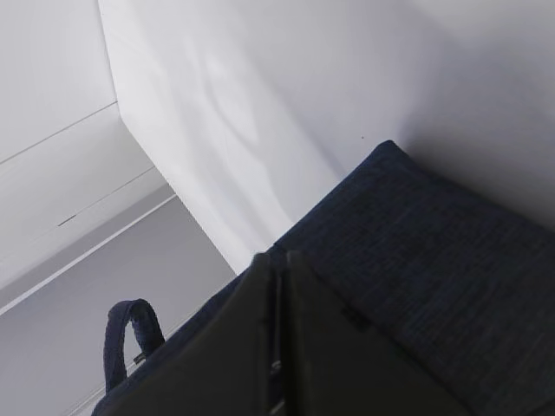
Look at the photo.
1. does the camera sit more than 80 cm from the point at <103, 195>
yes
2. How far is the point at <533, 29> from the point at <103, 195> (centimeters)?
104.6 cm
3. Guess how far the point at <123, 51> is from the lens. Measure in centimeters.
53.9 cm
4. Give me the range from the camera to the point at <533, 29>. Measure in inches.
5.5 in
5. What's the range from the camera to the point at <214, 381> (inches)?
2.5 in
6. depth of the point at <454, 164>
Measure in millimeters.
203 mm
